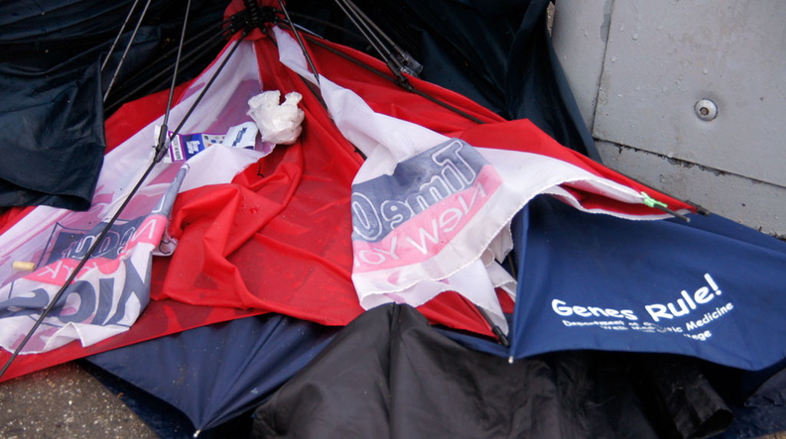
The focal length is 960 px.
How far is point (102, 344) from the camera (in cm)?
128.2
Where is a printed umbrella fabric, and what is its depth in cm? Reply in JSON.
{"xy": [443, 201], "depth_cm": 132.9}
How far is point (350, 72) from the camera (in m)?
1.633
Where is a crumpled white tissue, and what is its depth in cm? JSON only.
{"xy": [277, 116], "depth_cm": 157.4}
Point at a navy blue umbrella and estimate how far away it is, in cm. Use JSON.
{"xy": [218, 364], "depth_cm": 124.2}
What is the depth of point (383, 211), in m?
1.383
